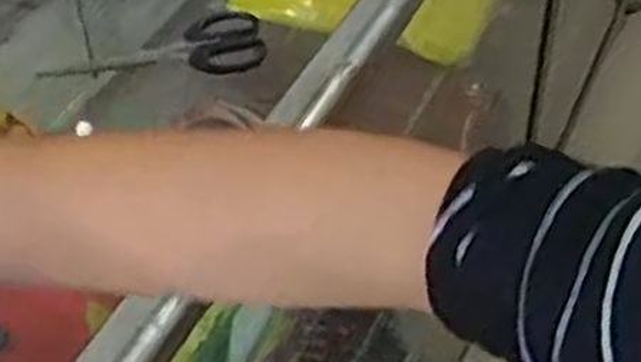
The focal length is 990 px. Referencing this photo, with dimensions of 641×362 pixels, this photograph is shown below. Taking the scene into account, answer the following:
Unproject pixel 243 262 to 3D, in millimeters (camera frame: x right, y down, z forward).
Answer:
(-27, 29, 352)

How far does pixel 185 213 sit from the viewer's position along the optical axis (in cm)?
33.6

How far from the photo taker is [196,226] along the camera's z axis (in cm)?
33.9

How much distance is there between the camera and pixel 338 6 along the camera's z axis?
1.05m

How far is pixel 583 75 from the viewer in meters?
2.25

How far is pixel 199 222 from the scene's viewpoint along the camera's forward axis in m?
0.34

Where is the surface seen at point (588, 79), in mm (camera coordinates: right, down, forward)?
(611, -233, 2263)

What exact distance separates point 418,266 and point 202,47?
0.34m

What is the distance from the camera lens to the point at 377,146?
0.37 metres

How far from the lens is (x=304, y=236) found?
34.8 centimetres

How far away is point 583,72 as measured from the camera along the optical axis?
2255 millimetres

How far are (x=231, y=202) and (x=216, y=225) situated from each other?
0.01 m

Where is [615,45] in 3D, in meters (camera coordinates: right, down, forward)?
(0.681, -0.315, 2.286)

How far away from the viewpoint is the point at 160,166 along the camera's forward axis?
332 millimetres

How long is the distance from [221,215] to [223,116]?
28.6 centimetres

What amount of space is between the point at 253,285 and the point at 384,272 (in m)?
0.05
